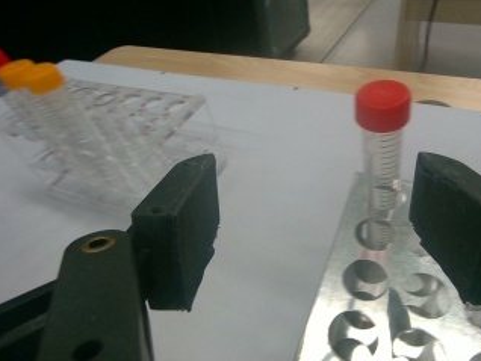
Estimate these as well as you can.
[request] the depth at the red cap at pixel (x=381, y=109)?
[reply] about 0.119 metres
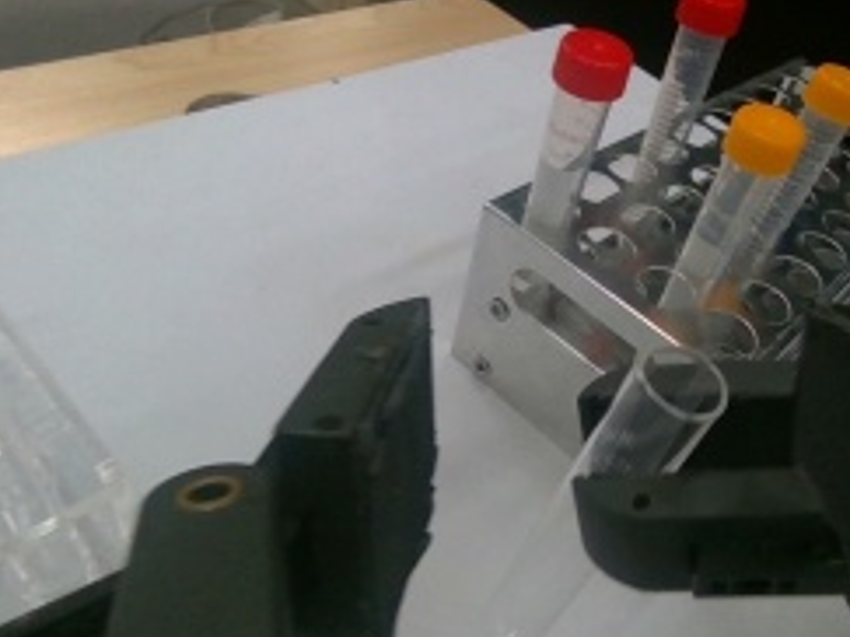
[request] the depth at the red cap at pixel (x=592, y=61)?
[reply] about 0.203 metres
